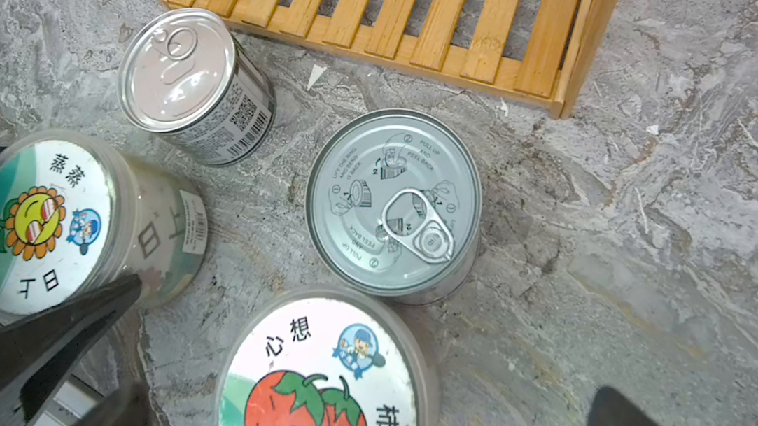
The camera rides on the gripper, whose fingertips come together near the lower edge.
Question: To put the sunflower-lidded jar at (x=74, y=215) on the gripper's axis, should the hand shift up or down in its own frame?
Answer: Down

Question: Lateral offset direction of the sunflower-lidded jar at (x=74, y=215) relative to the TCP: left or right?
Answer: Left

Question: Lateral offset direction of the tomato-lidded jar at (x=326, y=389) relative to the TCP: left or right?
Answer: Left

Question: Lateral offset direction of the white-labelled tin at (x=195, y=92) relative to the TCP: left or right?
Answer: Left

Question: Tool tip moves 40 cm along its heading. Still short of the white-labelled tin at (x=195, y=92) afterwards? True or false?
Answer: False

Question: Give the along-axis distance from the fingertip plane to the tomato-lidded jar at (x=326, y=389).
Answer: 5.5 cm

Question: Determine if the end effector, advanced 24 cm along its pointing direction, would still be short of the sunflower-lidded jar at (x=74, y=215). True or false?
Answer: False

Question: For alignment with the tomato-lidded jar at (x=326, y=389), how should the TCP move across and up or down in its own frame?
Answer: 1.6 cm left and 6.6 cm down

